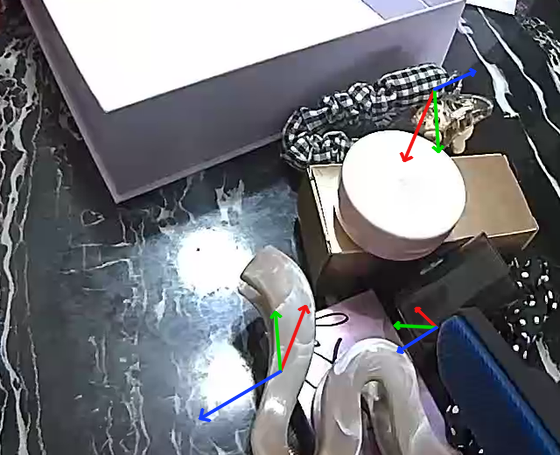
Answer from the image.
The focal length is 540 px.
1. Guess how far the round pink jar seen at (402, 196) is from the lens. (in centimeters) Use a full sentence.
Seen from the camera, the round pink jar seen at (402, 196) lies at a depth of 19.4 centimeters.
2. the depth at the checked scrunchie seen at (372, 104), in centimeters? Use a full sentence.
The checked scrunchie seen at (372, 104) appears at a camera distance of 25.4 centimeters.
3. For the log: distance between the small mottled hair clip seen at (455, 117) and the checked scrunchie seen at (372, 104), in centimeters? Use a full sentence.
Measured in 3D, the distance from the small mottled hair clip seen at (455, 117) to the checked scrunchie seen at (372, 104) is 4.8 centimeters.
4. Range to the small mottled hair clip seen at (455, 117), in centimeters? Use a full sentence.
The small mottled hair clip seen at (455, 117) appears at a camera distance of 26.5 centimeters.
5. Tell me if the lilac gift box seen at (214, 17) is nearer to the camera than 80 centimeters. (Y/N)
Y
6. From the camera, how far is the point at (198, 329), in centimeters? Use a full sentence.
The point at (198, 329) appears at a camera distance of 21.9 centimeters.
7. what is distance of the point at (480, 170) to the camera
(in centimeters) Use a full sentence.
Along the camera's viewing axis, the point at (480, 170) is 23.4 centimeters out.
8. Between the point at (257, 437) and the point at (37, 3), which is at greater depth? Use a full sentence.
Ranking the point at (257, 437) and the point at (37, 3) by depth, the farther comes out as the point at (37, 3).
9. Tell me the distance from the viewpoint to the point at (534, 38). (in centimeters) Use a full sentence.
From the viewpoint of this photo, the point at (534, 38) is 37.4 centimeters away.
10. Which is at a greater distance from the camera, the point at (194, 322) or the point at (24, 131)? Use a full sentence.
Of the point at (194, 322) and the point at (24, 131), the one with the larger depth is the point at (24, 131).
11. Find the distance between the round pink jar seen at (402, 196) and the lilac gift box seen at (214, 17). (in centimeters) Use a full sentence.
The round pink jar seen at (402, 196) and the lilac gift box seen at (214, 17) are 20.1 centimeters apart.
